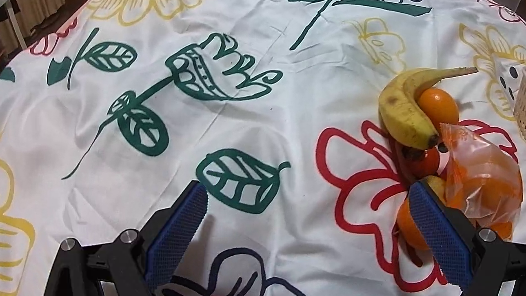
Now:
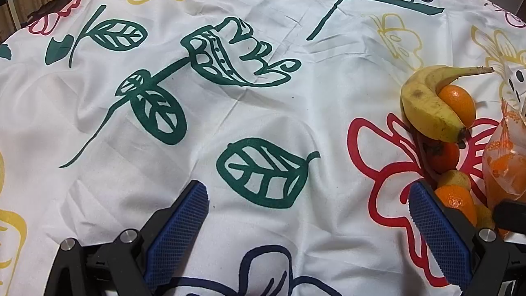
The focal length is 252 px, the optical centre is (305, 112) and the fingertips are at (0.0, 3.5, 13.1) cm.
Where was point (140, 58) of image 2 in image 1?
[130, 78]
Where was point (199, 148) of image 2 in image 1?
[181, 158]
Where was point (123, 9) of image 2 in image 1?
[114, 31]
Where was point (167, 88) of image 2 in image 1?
[150, 107]
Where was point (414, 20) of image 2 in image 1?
[398, 22]
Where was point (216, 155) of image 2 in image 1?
[195, 163]
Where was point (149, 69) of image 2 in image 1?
[135, 89]
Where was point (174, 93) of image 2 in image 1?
[157, 110]
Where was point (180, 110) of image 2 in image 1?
[162, 125]
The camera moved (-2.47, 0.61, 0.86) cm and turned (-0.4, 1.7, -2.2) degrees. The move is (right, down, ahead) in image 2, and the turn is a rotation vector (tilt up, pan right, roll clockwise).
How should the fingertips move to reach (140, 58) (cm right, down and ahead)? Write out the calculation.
In image 1: (130, 78)
Lens distortion: too large to triangulate
Depth ≈ 15.6 cm
Right of the camera ≈ -12.5 cm
Down from the camera ≈ -4.1 cm
Offset = (right, down, depth) - fingertips = (-12.5, -4.1, 15.6) - (0.0, 3.5, 13.1) = (-12.5, -7.6, 2.5) cm
Would the fingertips close on that exact spot? no
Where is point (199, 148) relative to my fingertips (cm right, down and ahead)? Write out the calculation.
In image 1: (181, 158)
Lens distortion: too large to triangulate
Depth ≈ 12.5 cm
Right of the camera ≈ -5.7 cm
Down from the camera ≈ 1.9 cm
Offset = (right, down, depth) - fingertips = (-5.7, 1.9, 12.5) - (0.0, 3.5, 13.1) = (-5.7, -1.6, -0.6) cm
Would the fingertips close on that exact spot? no
